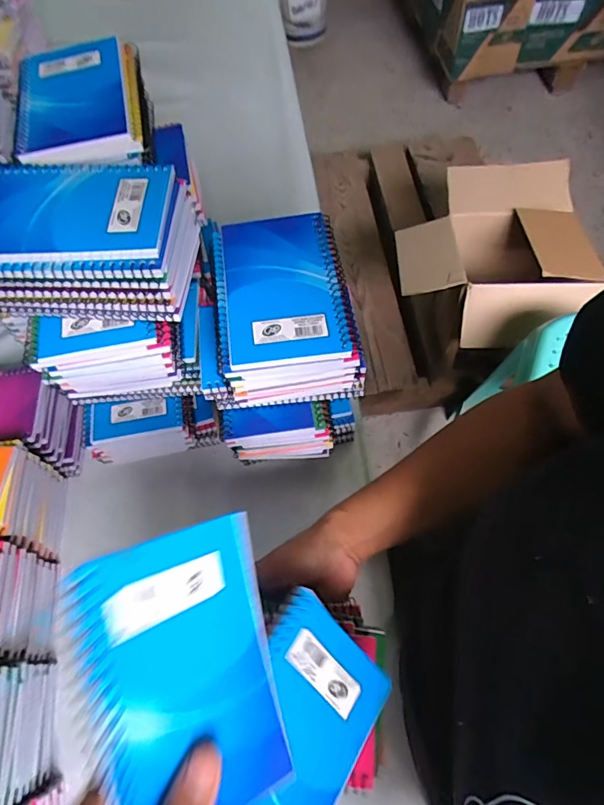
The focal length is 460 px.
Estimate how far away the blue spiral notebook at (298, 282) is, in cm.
32.7
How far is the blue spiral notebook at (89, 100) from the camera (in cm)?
35.2
